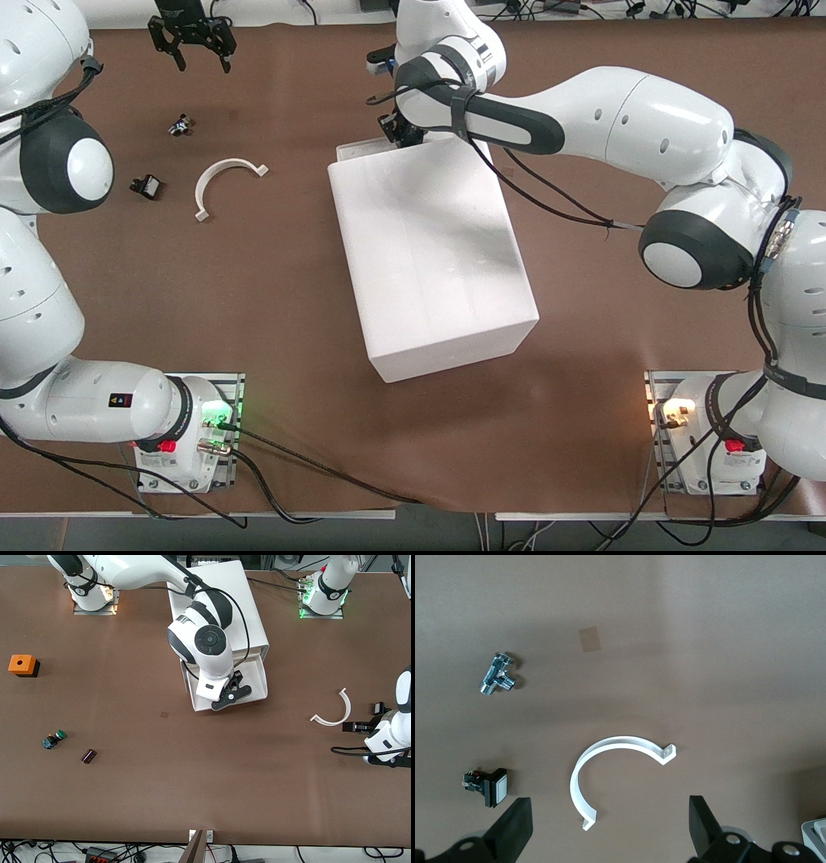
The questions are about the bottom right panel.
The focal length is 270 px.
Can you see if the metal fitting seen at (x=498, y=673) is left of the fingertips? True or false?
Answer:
true
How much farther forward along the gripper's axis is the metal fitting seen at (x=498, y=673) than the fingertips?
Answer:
about 19.4 cm
